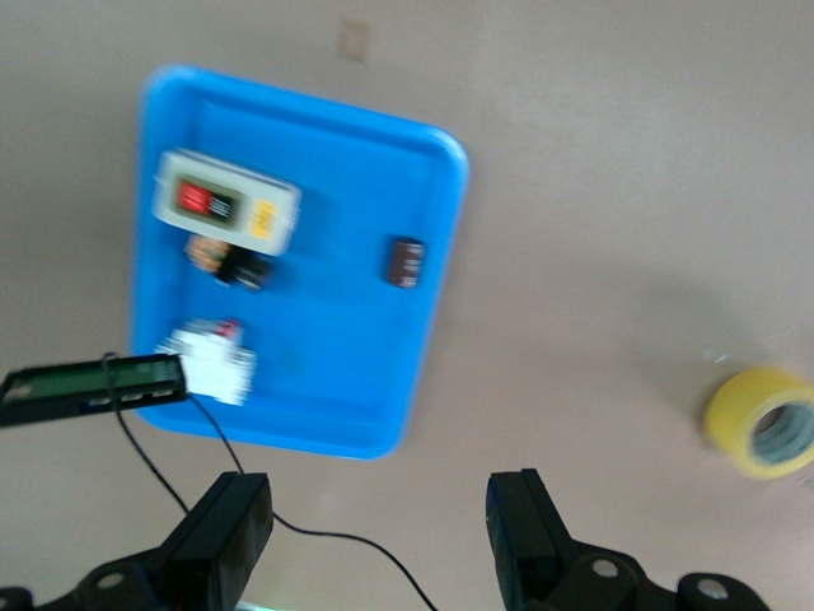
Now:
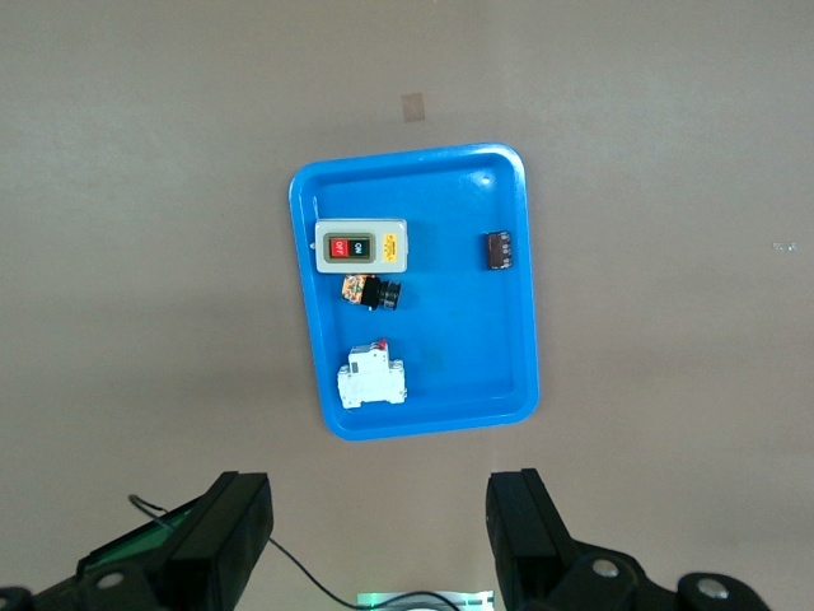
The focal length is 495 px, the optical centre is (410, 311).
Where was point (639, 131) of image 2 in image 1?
[616, 176]
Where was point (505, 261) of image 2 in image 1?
[407, 279]
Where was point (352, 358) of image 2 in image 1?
[181, 336]
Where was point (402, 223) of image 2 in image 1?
[291, 192]
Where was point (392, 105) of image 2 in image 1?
[326, 25]
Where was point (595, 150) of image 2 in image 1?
[559, 181]
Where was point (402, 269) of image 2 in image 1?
[275, 250]
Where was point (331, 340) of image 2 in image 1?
[165, 301]
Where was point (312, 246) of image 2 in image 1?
[157, 180]
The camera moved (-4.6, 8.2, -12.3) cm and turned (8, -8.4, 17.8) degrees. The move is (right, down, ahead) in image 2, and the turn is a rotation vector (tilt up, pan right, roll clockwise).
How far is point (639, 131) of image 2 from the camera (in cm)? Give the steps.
Same point in image 1: (616, 176)
Lens distortion: small
Corrected for the turn = (616, 176) rotated by (-8, 8.4, -17.8) degrees = (653, 172)
Parallax in y = 172 - 131 = 41 px
Pixels from centre = 172 - 311 = -139 px
Depth = (focal length * move down - pixels from centre * move ahead) / parallax = (495 * 8.2 - (-139) * (-12.3)) / 41 = (4059 - 1709.7) / 41 = 2349.3 / 41 = 57.3 cm
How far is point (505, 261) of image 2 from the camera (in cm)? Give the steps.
Same point in image 1: (407, 279)
Lens distortion: small
Corrected for the turn = (407, 279) rotated by (-8, 8.4, -17.8) degrees = (480, 338)
Parallax in y = 338 - 261 = 77 px
Pixels from centre = 338 - 311 = 27 px
Depth = (focal length * move down - pixels from centre * move ahead) / parallax = (495 * 8.2 - 27 * (-12.3)) / 77 = (4059 - (-332.1)) / 77 = 4391.1 / 77 = 57.0 cm
